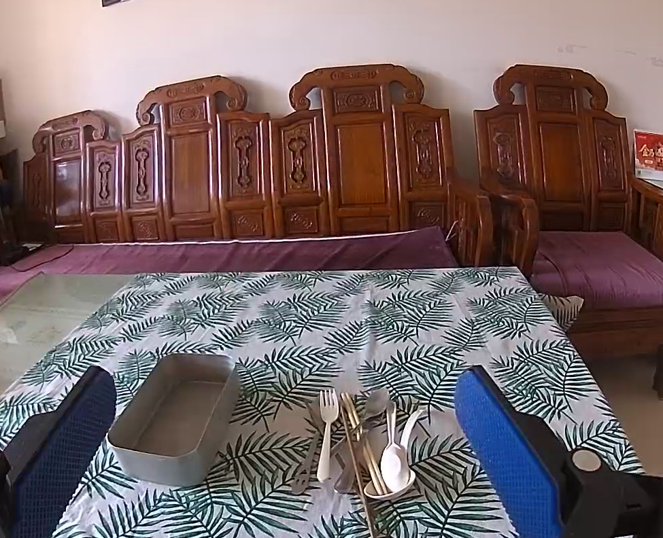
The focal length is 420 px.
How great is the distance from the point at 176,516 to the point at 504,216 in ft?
3.579

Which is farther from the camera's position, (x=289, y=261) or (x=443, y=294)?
(x=289, y=261)

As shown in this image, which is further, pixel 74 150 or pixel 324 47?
pixel 74 150

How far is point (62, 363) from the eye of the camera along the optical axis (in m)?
0.647

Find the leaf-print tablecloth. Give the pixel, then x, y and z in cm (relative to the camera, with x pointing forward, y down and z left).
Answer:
[322,327], at (75.8, 10.7, 1.5)

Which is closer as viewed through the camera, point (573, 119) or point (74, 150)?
point (573, 119)

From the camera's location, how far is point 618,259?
1.145 metres

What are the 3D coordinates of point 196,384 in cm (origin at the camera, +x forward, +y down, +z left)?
(59.8, 17.8, 20.3)

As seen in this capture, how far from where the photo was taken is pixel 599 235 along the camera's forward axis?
1375 mm

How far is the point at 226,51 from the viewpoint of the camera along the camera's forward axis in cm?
154.0

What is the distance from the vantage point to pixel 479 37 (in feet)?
4.606

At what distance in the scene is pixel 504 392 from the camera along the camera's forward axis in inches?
21.62

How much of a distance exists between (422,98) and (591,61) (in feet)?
2.602

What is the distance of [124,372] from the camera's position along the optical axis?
631 mm

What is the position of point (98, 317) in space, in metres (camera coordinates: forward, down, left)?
(0.821, 0.112, 0.510)

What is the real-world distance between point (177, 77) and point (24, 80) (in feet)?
3.261

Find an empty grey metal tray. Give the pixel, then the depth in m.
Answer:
(174, 429), 0.508 m

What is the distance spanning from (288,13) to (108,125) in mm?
985

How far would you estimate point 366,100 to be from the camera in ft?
4.966
